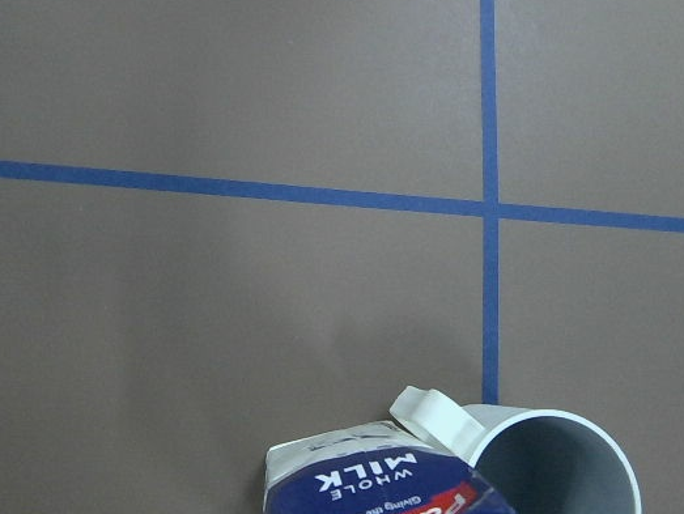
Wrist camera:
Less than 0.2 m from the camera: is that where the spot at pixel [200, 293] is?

no

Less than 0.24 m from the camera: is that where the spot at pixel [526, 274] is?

no

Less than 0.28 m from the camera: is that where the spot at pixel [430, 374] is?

no

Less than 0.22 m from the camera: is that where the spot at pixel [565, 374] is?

no

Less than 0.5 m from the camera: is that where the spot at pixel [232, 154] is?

yes

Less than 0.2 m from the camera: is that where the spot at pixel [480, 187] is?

no

